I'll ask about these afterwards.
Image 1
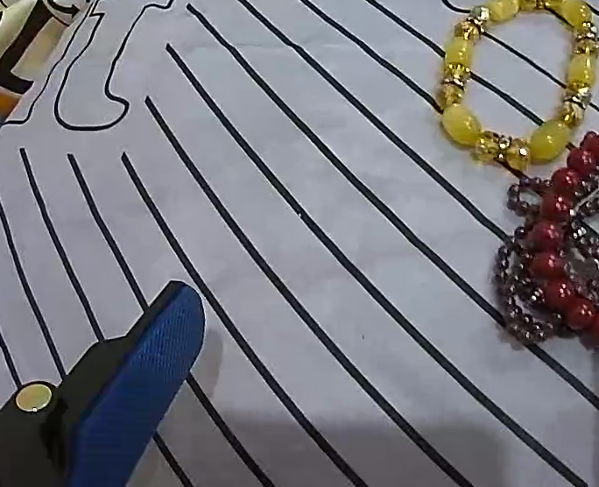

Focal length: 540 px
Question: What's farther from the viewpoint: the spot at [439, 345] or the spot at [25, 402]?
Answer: spot at [439, 345]

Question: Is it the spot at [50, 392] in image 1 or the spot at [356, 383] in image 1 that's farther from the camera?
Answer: spot at [356, 383] in image 1

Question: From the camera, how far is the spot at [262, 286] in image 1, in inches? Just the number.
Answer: 6.1

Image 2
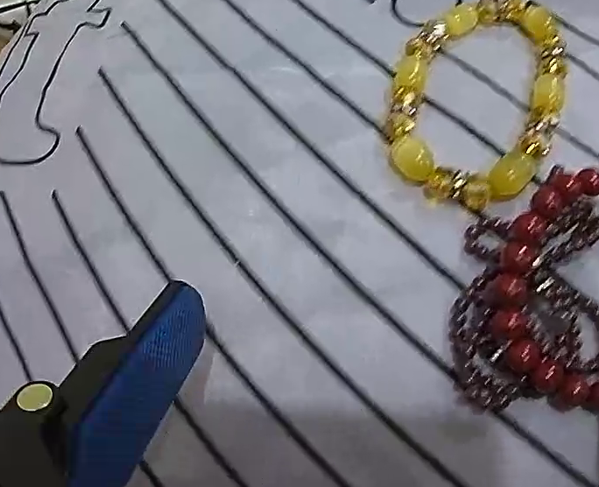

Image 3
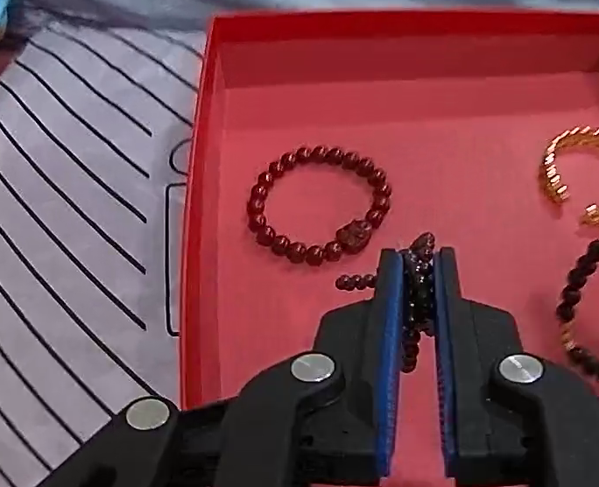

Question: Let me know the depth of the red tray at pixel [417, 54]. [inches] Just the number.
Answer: 10.5

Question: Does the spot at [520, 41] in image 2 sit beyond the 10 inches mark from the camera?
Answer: No.

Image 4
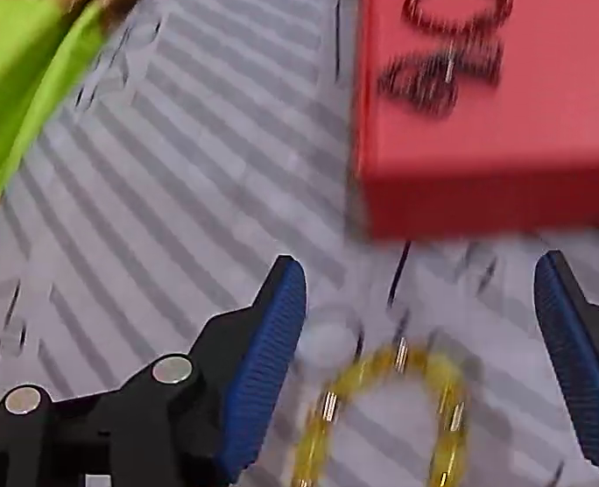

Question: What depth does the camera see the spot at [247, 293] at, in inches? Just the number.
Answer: 8.3

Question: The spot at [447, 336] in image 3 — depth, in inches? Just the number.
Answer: 3.5

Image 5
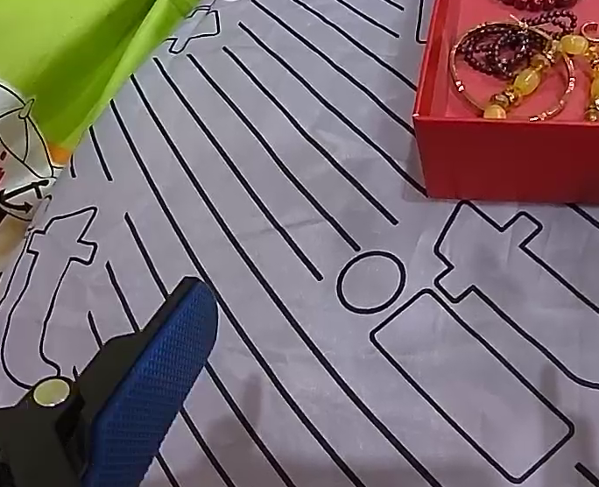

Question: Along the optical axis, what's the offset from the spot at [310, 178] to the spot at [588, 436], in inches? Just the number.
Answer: -3.3

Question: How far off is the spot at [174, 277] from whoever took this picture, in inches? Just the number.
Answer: 9.1

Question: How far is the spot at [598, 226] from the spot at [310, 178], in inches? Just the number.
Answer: 4.9

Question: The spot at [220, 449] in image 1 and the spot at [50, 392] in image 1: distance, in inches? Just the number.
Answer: 2.6

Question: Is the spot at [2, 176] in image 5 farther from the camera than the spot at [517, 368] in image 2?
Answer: Yes.

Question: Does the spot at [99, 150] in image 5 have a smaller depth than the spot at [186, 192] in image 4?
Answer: No.

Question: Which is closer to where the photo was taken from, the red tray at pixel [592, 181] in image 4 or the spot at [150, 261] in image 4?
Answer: red tray at pixel [592, 181] in image 4

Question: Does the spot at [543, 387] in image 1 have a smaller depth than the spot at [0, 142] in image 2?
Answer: Yes.

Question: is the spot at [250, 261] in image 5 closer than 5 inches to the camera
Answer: No.

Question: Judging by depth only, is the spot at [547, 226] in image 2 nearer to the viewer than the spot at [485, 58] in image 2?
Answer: Yes.

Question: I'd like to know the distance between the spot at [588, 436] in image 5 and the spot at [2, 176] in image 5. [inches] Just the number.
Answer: 13.5

